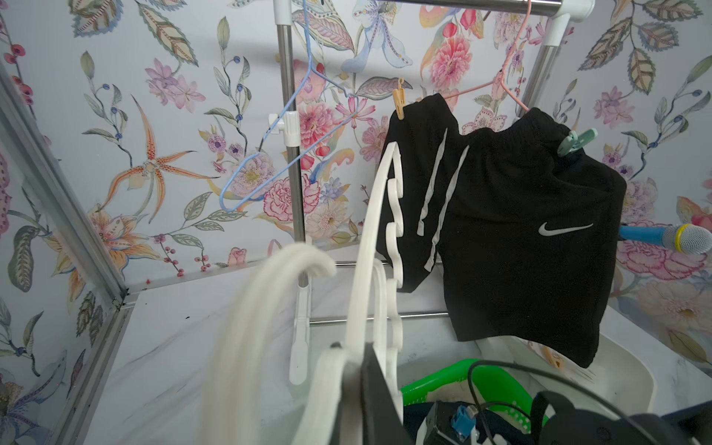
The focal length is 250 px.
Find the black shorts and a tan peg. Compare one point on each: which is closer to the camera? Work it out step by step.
Black shorts: pixel (520, 238), depth ≈ 41.2 cm
Tan peg: pixel (400, 101), depth ≈ 52.3 cm
Depths: 41.2 < 52.3
Closer to the camera: black shorts
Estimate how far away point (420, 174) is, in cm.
51.3
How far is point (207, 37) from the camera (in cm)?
46.3
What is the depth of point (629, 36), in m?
0.591
